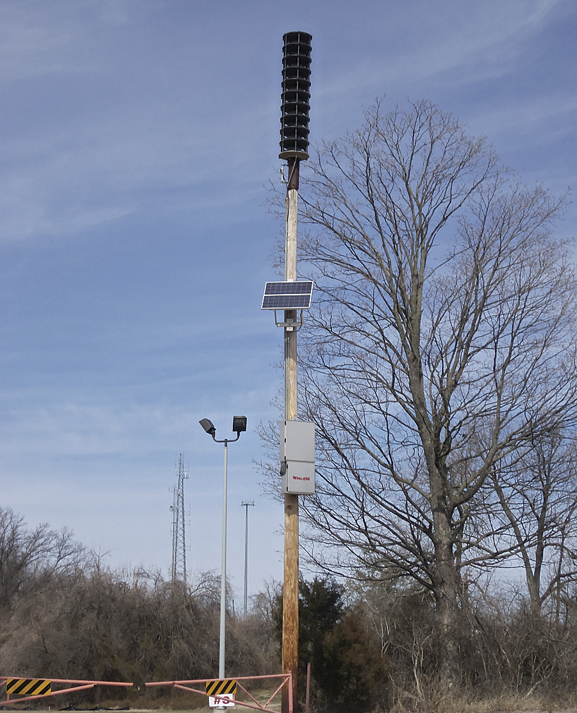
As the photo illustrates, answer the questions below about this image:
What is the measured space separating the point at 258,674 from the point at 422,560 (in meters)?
16.2

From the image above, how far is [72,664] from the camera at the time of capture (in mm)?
26688

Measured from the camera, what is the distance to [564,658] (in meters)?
18.3

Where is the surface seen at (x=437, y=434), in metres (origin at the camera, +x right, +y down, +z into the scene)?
(3.68, 1.93, 18.45)

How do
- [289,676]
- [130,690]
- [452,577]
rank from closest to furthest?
[289,676], [452,577], [130,690]

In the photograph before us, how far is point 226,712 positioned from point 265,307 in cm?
871

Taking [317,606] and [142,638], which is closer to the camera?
[317,606]

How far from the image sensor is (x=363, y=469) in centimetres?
1780

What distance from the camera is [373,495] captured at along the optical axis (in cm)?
1750

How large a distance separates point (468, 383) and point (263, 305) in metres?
6.39

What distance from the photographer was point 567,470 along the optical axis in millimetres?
19562

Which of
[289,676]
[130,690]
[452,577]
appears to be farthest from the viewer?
[130,690]

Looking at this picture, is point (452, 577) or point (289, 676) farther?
point (452, 577)

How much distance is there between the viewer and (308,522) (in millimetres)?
17828

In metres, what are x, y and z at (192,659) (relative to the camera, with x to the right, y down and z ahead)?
(-3.58, 11.32, 27.89)

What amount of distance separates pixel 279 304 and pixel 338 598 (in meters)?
9.52

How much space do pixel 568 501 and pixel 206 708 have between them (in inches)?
559

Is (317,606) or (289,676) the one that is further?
(317,606)

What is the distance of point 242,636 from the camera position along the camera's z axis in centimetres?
3150

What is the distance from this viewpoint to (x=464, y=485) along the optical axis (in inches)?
704

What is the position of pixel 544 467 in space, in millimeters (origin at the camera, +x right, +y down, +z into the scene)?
(6805, 2947, 19844)

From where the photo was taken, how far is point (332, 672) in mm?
18266

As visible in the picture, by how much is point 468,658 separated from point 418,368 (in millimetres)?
7198
